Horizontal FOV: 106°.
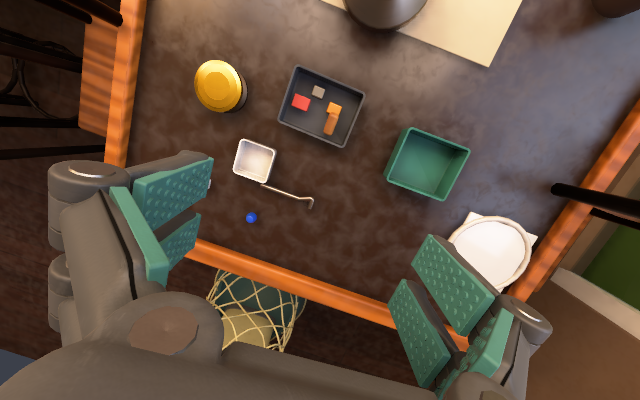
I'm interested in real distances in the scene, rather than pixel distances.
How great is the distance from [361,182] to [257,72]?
37.8 centimetres

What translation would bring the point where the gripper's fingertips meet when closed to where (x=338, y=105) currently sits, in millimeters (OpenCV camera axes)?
(50, -249, 454)

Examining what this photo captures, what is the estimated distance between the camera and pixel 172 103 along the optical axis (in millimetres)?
619

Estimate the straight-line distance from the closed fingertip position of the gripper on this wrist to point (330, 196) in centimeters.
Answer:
53.7

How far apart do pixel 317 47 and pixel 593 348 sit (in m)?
1.602

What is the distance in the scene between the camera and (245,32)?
56.8 centimetres

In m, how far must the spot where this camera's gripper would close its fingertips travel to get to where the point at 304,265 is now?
0.623

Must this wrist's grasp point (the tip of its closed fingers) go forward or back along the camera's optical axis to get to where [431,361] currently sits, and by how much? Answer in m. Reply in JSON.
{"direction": "back", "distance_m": 0.030}

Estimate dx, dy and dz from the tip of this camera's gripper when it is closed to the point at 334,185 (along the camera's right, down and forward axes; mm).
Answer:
(44, -60, 526)

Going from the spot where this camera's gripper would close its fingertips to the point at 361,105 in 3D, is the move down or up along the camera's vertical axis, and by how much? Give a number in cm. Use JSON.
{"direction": "up", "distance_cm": 23.8}

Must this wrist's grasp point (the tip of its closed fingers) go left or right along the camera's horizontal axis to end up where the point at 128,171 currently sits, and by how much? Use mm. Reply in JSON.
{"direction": "left", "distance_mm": 53}

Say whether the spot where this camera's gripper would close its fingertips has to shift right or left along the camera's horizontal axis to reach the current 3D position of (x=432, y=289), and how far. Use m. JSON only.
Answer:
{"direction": "right", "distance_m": 0.056}

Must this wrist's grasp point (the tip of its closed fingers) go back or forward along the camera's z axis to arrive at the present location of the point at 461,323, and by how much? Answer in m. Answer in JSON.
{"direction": "back", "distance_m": 0.037}

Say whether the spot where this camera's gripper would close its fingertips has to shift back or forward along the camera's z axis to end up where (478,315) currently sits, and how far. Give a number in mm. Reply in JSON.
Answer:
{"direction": "back", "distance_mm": 41}

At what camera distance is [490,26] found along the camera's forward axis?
1.746 ft

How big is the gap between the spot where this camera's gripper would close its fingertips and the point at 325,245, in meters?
0.586

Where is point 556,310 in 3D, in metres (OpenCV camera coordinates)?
(1.186, 0.554, 1.210)

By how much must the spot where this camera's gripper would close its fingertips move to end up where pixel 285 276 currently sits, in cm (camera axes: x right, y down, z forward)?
(-9.5, 20.0, 57.0)

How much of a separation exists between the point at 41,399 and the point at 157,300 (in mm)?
15

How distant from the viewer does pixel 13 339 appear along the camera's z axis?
1862 millimetres
